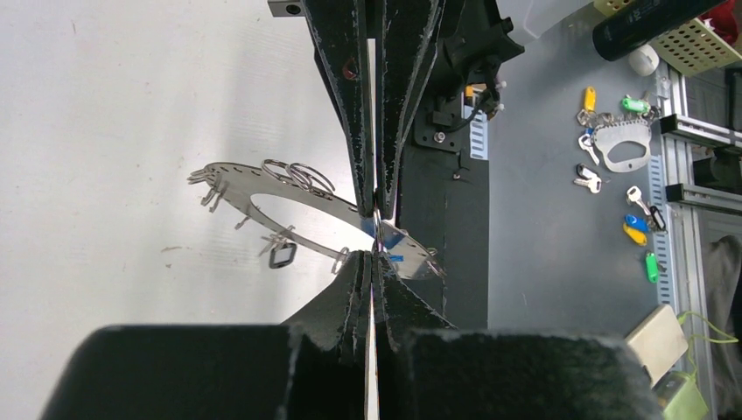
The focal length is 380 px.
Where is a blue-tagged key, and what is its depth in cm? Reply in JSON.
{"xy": [634, 222], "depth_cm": 60.8}
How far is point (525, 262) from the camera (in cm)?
51.9
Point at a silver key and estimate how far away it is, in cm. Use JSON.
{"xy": [634, 192], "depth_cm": 61.9}
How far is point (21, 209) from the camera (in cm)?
32.6
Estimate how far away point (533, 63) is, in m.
0.582
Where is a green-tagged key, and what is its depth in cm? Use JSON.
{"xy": [653, 267], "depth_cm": 61.1}
